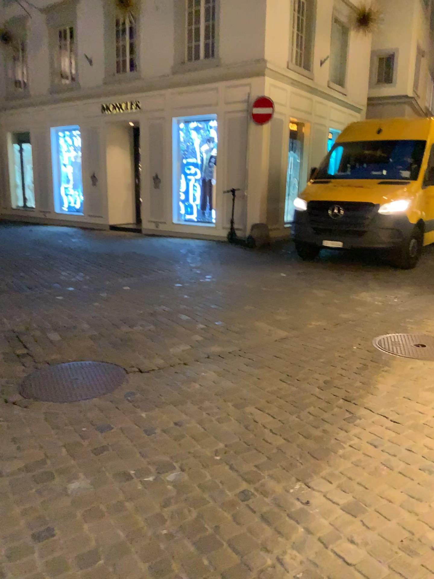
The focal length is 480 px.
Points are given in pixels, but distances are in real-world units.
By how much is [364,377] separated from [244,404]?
953mm

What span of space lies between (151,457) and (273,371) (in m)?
1.36

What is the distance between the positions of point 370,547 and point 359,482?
0.41 m

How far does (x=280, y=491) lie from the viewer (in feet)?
6.90

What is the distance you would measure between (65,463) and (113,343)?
5.90 ft

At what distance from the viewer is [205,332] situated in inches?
173

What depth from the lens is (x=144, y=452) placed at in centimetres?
243

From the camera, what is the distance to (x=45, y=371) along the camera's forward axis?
3535 mm

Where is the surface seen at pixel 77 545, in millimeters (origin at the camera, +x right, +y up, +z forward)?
(-516, -971, 1776)

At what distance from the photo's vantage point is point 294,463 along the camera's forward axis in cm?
231

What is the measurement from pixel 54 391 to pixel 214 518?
168cm

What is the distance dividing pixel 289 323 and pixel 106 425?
242 centimetres

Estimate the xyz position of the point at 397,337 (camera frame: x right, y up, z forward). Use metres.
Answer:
(1.62, -0.48, 4.27)

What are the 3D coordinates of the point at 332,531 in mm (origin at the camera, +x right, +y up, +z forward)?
(449, -958, 1849)

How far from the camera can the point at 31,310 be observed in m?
4.94

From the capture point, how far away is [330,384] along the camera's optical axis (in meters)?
3.24

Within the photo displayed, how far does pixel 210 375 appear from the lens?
135 inches

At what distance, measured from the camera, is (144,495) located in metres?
2.08
